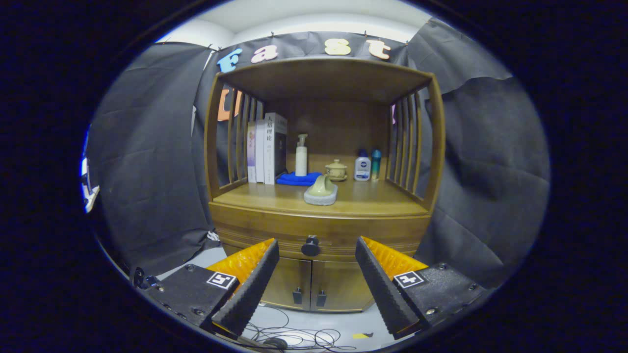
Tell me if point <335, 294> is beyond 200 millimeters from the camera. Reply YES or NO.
YES
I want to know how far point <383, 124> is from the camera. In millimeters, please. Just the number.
572
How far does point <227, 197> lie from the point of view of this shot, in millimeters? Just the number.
358
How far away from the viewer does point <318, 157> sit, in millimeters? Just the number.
635
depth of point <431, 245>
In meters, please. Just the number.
0.67
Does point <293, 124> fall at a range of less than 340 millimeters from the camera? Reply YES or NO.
NO
